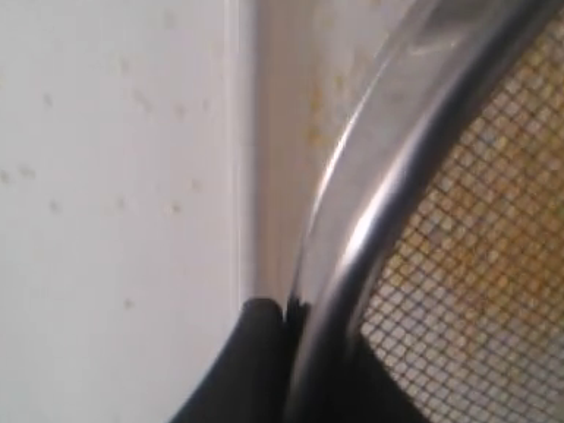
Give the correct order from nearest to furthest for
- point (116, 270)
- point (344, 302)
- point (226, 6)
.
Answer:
point (344, 302) → point (226, 6) → point (116, 270)

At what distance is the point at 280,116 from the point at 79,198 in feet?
0.188

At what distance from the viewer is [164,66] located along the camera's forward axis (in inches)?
6.90

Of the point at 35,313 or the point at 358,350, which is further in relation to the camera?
the point at 35,313

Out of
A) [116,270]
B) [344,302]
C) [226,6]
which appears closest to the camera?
[344,302]

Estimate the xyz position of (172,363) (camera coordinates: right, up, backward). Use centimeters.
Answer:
(-3.1, -4.3, -21.0)

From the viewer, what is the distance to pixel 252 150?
182 mm

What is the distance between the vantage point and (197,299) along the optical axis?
0.202 m

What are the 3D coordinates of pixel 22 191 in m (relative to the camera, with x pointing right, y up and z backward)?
(-0.067, 0.005, -0.187)

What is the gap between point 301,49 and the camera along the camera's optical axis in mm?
171

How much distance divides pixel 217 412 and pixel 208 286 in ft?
0.386

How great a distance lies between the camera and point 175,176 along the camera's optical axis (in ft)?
0.615

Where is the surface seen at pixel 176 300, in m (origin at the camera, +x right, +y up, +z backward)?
(-0.029, -0.025, -0.202)

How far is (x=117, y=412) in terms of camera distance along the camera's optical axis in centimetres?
21.6

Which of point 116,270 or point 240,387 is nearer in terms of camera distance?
point 240,387

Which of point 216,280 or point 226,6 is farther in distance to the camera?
point 216,280

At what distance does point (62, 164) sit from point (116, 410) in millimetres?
76

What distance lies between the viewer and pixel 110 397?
21.3cm

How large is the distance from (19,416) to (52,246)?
0.055 m

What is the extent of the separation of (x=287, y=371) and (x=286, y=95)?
96 mm

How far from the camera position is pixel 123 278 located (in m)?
0.199

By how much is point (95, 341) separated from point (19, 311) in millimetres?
22

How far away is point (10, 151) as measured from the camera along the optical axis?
0.600ft
